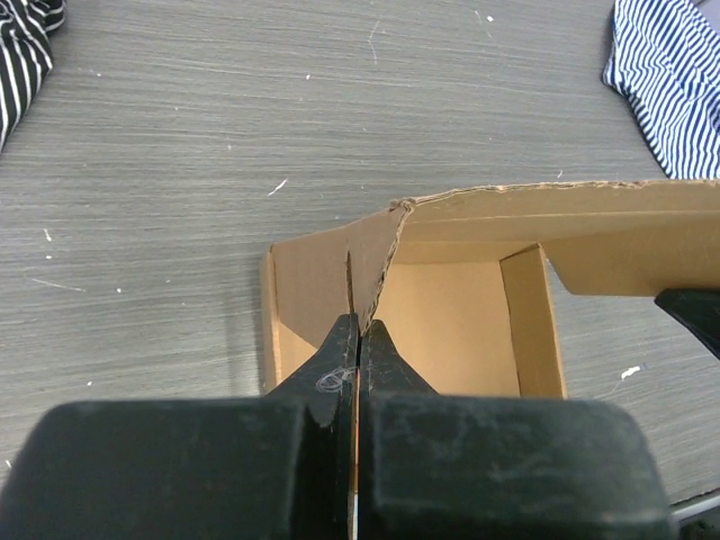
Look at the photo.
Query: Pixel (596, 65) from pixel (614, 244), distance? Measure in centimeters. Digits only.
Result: 39.3
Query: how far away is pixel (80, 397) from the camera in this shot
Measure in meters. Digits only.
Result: 0.325
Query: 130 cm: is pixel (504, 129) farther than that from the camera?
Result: Nope.
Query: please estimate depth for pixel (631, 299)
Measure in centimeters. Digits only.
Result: 53.2
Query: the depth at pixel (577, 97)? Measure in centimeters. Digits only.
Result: 56.3
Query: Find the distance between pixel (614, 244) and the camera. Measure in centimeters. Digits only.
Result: 32.1
